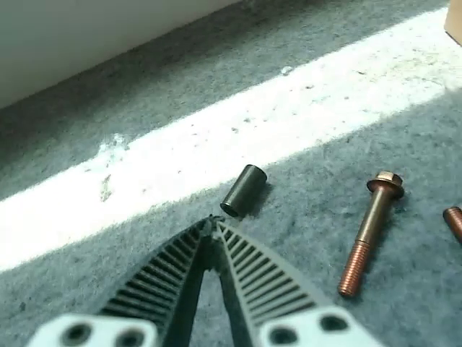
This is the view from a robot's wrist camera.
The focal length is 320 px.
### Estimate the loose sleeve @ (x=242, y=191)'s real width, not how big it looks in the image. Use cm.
1.9

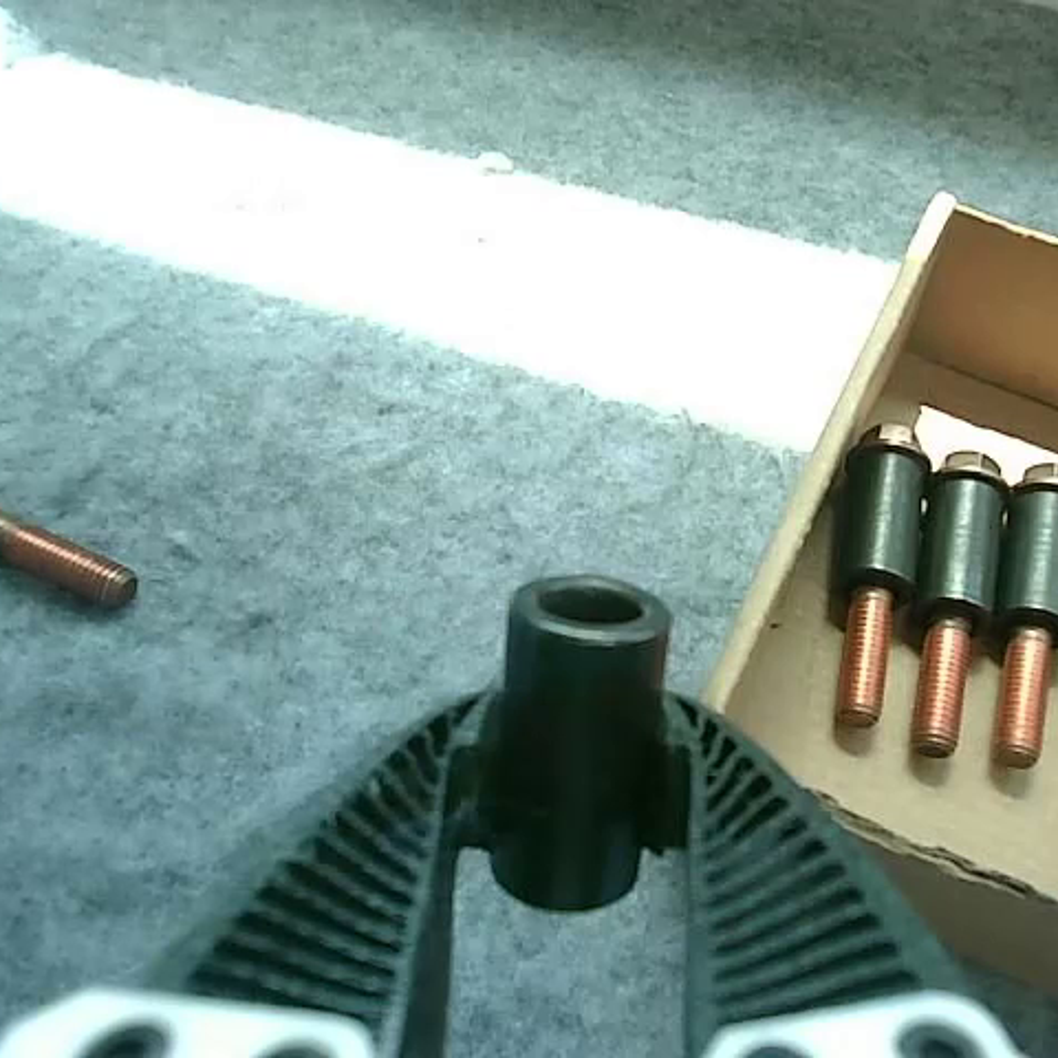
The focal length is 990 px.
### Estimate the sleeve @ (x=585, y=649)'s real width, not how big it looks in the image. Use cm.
2.1

